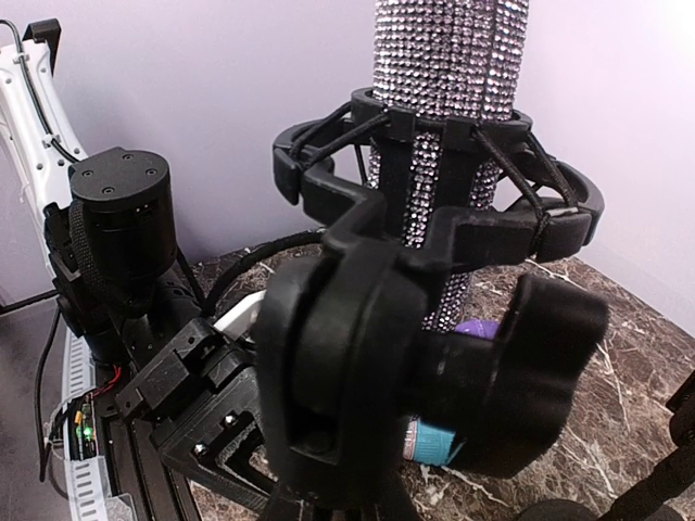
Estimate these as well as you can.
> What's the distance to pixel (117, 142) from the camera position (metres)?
0.476 metres.
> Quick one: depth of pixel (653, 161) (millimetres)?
442 millimetres.
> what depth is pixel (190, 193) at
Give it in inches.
22.9 inches.
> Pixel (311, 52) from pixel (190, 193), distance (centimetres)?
31.4 centimetres.
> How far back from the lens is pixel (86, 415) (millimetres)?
331 millimetres.
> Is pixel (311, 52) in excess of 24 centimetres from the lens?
Yes.
